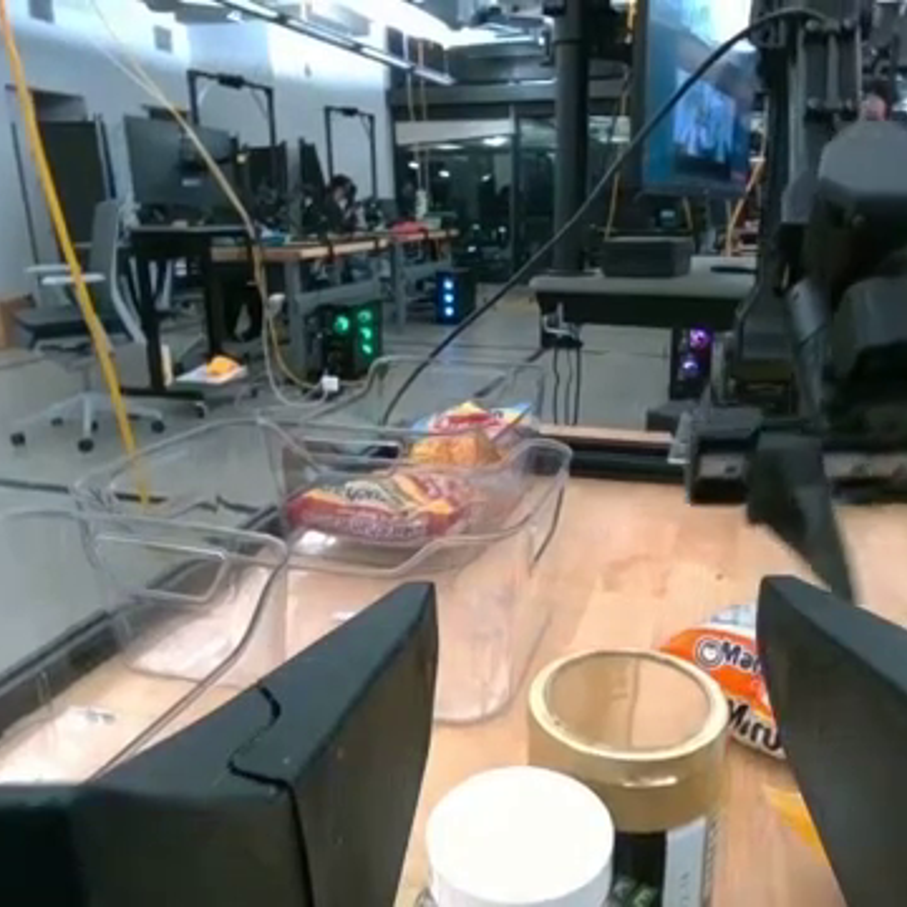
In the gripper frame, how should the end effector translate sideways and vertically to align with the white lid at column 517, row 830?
1.0 centimetres left, 9.1 centimetres down.
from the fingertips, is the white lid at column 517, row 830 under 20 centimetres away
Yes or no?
Yes.
